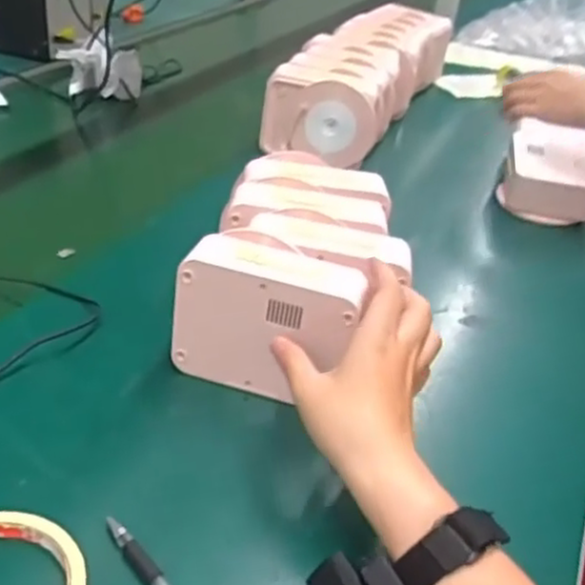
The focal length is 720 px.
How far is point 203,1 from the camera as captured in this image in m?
1.60

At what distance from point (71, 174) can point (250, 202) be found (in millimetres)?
414

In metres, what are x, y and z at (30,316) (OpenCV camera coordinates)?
(-0.207, 0.019, 0.557)

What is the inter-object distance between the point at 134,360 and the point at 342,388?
7.22 inches

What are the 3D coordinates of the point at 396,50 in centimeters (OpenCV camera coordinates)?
(13.6, -31.7, 100.0)

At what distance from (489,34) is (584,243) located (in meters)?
0.84

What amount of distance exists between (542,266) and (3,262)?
58.1cm

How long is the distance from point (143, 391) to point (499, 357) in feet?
1.77

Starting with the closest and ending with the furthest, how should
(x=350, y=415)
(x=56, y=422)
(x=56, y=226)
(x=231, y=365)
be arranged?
(x=350, y=415)
(x=56, y=422)
(x=231, y=365)
(x=56, y=226)

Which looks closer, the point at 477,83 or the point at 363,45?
the point at 363,45

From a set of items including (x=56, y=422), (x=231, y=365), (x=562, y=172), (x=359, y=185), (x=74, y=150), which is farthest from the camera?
(x=74, y=150)

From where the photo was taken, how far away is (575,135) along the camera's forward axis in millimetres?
850

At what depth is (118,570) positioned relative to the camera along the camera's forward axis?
14.68 inches

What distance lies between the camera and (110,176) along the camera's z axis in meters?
0.89

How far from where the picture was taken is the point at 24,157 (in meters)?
0.94

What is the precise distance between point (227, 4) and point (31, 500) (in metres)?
1.43

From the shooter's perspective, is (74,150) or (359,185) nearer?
(359,185)

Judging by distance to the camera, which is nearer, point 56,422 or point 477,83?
point 56,422

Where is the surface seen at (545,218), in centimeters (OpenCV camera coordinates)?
(28.5, -8.1, 84.4)

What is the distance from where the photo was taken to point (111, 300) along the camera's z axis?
22.94 inches

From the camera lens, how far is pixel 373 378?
1.347ft

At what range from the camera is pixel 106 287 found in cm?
60.1

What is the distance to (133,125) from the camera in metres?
1.06
